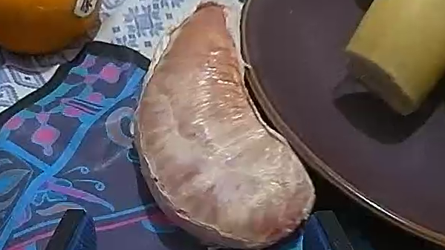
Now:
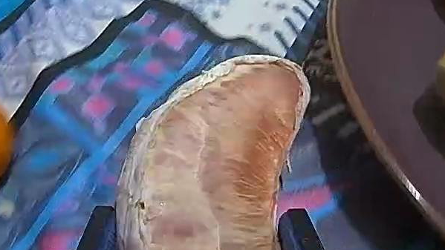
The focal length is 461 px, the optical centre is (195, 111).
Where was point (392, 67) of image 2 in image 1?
[309, 62]
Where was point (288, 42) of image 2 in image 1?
hidden
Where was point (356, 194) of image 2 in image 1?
hidden
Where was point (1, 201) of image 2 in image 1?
out of view
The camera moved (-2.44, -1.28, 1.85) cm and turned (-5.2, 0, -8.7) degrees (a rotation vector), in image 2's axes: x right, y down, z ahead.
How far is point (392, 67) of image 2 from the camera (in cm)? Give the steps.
In image 1: (309, 62)
Lens distortion: too large to triangulate
Estimated depth ≈ 16.3 cm
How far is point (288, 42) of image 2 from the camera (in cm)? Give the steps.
In image 1: hidden, so can't triangulate
Estimated depth ≈ 17.9 cm
